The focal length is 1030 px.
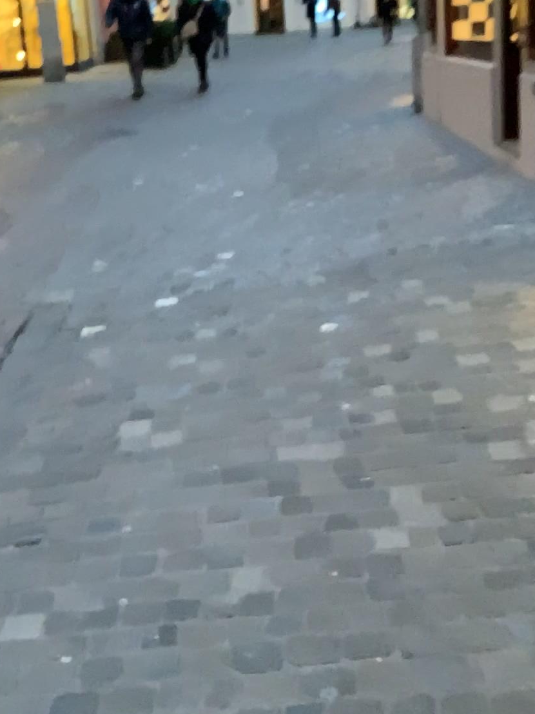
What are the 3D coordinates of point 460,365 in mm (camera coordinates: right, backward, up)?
(653, -3506, -28)

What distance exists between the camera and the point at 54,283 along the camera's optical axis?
15.9ft

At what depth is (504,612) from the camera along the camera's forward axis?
219cm

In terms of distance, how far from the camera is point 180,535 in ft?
8.62

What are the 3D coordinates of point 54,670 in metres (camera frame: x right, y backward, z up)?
(-0.43, -2.17, -0.62)

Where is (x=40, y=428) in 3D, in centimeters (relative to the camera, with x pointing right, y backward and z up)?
(-72, -334, -22)

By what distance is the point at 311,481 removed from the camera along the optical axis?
9.26 feet

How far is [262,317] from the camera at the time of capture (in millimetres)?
4198

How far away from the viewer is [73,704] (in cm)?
206

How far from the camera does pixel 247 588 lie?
7.79 feet

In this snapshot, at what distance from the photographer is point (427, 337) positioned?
380 cm

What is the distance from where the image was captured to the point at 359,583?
2349mm
